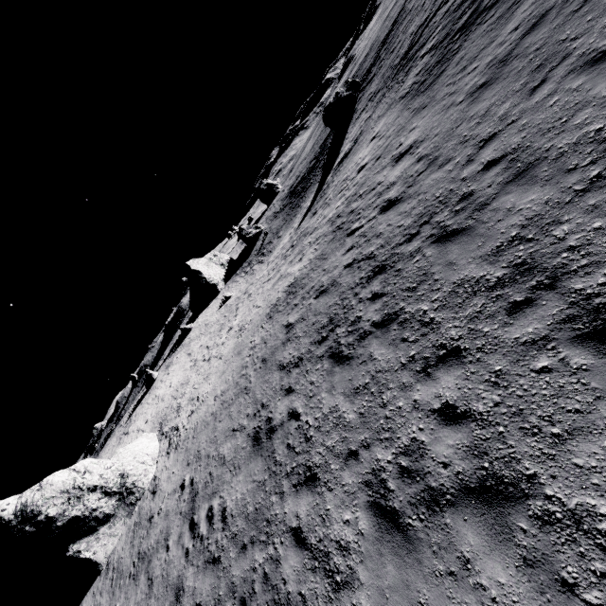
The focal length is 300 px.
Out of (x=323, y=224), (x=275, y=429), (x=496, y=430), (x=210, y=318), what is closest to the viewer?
(x=496, y=430)

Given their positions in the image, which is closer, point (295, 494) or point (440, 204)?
point (295, 494)

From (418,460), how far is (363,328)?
3776mm

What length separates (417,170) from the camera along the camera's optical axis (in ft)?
33.9

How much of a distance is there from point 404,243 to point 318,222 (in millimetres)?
13178

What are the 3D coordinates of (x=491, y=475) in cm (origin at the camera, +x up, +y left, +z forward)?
(-224, -245, 393)

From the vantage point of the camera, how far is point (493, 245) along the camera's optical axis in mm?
5797

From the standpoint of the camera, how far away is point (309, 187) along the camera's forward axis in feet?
138

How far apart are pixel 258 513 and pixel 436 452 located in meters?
5.34

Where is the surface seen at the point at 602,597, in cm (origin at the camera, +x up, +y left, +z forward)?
(-265, -270, 273)

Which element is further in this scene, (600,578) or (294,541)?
(294,541)

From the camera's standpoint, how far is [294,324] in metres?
12.8

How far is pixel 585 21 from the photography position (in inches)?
261

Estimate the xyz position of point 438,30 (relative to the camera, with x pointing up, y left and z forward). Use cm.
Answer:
(1501, -749, 1670)

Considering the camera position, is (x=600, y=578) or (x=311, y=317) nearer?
(x=600, y=578)

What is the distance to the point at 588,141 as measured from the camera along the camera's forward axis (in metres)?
5.14

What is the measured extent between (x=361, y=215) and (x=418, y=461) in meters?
10.3

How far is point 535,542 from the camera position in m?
3.28

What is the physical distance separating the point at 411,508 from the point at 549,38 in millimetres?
10978

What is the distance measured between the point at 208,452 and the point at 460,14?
23273 millimetres

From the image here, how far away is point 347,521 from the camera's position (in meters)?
5.41

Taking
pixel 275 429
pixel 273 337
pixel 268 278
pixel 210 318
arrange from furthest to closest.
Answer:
pixel 210 318 > pixel 268 278 > pixel 273 337 > pixel 275 429

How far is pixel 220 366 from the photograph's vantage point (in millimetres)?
20172
